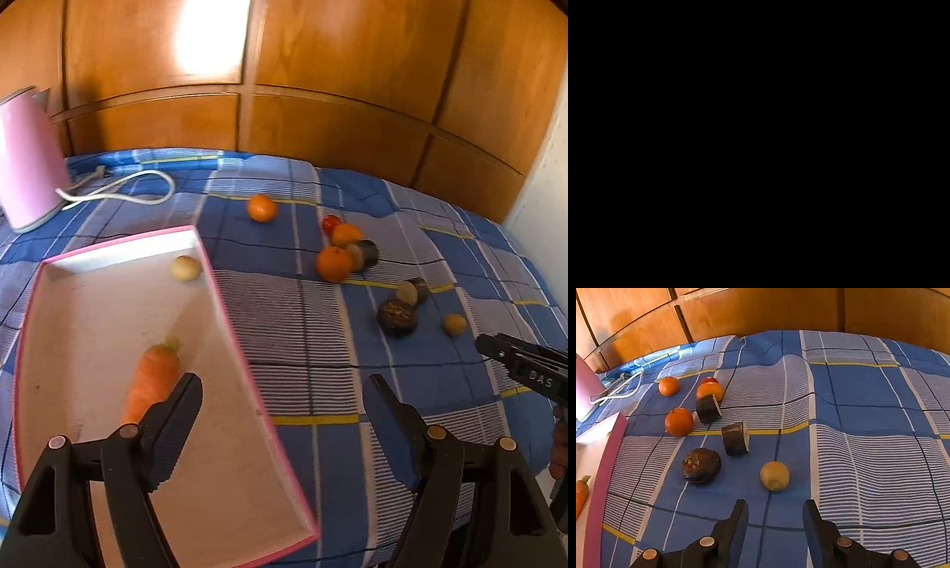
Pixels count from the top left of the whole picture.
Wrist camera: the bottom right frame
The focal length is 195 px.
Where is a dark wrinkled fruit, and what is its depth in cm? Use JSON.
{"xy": [700, 466], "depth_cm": 17.7}
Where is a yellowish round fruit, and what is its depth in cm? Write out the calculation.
Position in the image: (775, 475)
Edges: (774, 460), (774, 491)
Size in pixels = 491 - 460 = 31 px
Physical size ~ 2.7 cm
Depth = focal length * physical size / size in pixels = 195 * 2.7 / 31 = 17.0 cm
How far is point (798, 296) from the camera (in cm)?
32.4
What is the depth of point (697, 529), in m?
0.16
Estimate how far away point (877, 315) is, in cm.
32.3
